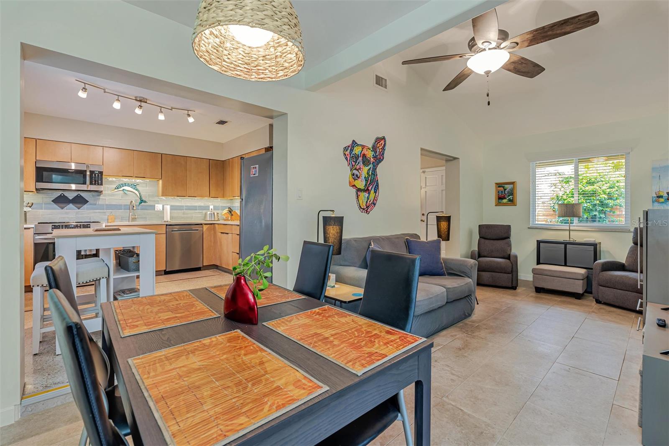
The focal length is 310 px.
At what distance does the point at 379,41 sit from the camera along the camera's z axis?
2617 mm

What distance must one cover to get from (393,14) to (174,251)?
17.1ft

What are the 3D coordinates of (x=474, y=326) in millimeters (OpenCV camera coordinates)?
(1519, 1120, 3328)

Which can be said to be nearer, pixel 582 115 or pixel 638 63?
pixel 638 63

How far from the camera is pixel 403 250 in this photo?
4023 millimetres

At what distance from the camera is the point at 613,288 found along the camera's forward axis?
397 centimetres

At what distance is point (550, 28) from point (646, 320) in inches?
88.1

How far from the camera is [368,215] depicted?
13.5ft

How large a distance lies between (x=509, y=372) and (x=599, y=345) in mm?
1205

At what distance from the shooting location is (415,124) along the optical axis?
4.80m

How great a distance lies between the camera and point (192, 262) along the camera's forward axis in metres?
5.91

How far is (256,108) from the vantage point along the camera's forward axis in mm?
3051

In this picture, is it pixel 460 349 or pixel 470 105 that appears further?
pixel 470 105

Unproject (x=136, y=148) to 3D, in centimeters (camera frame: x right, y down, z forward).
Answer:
(-350, -131, 541)

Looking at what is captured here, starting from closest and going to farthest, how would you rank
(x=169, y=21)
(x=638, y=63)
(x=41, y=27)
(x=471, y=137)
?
(x=41, y=27), (x=169, y=21), (x=638, y=63), (x=471, y=137)

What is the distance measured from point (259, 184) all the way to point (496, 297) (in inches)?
147

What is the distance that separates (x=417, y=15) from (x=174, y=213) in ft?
18.5

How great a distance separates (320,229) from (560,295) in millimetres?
3881

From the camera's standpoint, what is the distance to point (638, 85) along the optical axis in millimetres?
4047

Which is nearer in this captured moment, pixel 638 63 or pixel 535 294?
pixel 638 63

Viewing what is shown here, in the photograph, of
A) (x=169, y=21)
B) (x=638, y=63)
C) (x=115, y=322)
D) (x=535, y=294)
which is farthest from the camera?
(x=535, y=294)

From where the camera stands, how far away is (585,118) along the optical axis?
4.87 meters

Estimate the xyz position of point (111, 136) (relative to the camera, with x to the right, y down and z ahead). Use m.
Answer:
(-3.76, -1.45, 5.15)
